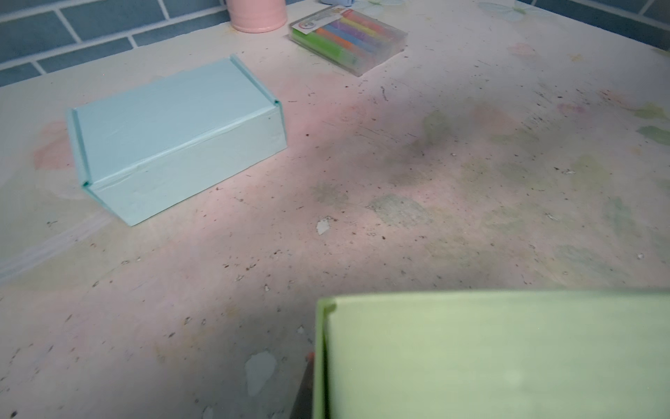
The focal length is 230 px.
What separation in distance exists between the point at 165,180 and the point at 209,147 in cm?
4.1

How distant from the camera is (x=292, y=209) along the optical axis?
198mm

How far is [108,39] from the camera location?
35.7 cm

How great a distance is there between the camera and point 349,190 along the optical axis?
0.208m

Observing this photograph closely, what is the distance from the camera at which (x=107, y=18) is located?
0.343m

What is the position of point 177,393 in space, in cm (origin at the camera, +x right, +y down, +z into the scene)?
(-8.5, 8.8, 13.5)

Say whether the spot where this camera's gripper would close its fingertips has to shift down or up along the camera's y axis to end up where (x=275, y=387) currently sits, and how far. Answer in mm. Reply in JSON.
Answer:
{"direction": "down", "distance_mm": 34}

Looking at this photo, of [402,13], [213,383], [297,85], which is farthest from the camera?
[402,13]

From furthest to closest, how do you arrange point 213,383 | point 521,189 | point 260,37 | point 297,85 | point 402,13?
point 402,13, point 260,37, point 297,85, point 521,189, point 213,383

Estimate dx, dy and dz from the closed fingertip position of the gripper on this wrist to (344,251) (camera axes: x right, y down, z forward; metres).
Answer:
(0.014, -0.034, 0.084)

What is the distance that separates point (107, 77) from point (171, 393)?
384 millimetres

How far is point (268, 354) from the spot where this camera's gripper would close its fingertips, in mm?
64

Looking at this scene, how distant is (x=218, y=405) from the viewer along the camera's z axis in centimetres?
13.2

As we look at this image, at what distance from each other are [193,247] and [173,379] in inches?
3.26

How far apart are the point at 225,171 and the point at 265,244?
0.256 ft

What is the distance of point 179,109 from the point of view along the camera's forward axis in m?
0.199

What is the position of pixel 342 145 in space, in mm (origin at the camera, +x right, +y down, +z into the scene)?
(16, -78, 237)

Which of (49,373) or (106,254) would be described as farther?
(106,254)

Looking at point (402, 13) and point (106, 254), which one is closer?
point (106, 254)

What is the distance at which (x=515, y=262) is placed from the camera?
17.2 cm

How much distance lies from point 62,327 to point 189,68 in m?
0.312

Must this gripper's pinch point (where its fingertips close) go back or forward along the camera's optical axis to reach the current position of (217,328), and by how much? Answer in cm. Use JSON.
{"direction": "forward", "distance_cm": 5.8}

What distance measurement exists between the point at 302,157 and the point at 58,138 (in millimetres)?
264

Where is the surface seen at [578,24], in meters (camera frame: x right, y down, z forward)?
(0.395, -0.300, 0.371)

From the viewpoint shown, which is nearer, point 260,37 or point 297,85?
point 297,85

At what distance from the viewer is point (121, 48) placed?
0.371m

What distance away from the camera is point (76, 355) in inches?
5.74
